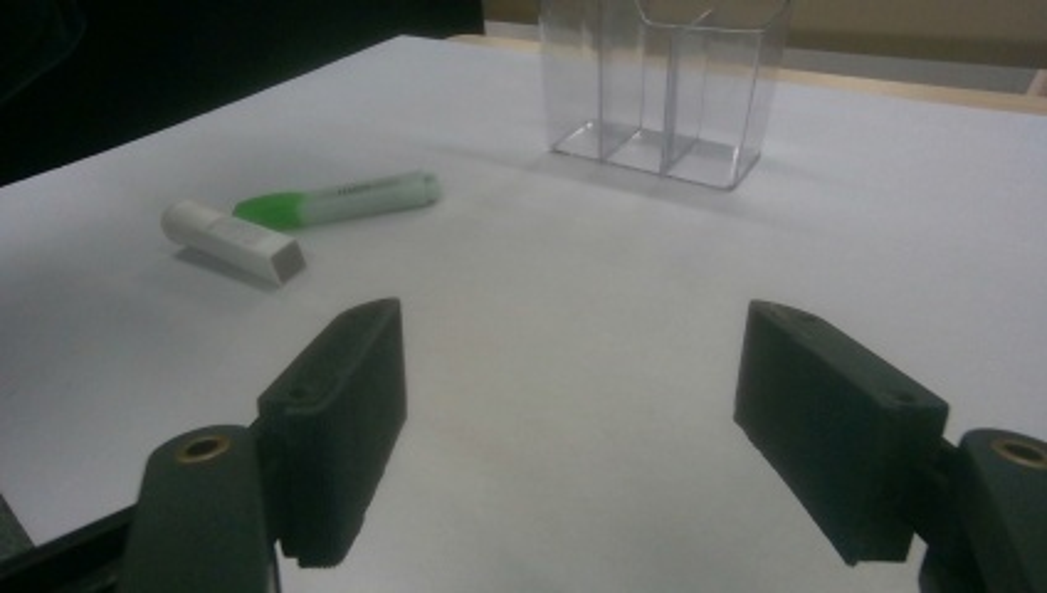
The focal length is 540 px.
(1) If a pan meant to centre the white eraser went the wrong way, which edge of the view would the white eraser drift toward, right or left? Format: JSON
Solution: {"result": "left"}
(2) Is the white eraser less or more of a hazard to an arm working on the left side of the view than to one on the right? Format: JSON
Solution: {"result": "more"}
